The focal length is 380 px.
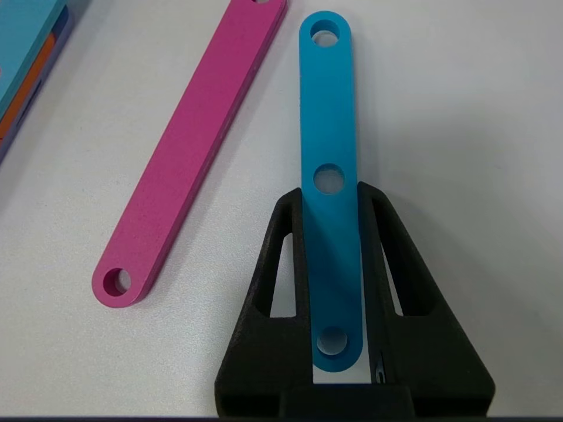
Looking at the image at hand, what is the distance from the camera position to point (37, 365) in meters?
0.13

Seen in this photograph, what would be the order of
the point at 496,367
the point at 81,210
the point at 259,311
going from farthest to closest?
the point at 81,210 → the point at 496,367 → the point at 259,311

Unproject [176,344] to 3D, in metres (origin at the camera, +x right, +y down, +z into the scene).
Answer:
(-0.034, 0.044, 0.126)

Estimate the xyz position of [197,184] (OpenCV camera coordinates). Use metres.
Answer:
(-0.029, -0.009, 0.133)

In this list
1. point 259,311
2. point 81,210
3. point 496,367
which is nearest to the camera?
point 259,311

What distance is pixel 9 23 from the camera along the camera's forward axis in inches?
5.60

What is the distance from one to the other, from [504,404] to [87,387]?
0.13 meters

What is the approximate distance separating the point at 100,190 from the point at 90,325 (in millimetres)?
46

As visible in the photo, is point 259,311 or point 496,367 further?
point 496,367

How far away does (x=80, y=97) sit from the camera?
0.15 m

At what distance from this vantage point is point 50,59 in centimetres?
14.8

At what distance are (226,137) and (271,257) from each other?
54 millimetres

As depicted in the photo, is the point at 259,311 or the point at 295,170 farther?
the point at 295,170

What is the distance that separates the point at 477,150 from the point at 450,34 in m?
0.04

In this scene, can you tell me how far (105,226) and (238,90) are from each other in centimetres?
6.6

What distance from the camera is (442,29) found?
13.8 centimetres

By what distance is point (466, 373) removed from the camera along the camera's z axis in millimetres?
71

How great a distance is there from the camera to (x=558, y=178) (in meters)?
0.12

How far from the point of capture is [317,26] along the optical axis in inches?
5.40

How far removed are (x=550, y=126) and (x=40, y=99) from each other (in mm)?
187

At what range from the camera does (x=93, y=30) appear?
0.497 feet

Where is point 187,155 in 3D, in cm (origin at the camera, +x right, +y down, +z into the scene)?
(-3.2, -1.9, 13.2)

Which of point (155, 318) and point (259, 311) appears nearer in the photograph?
point (259, 311)
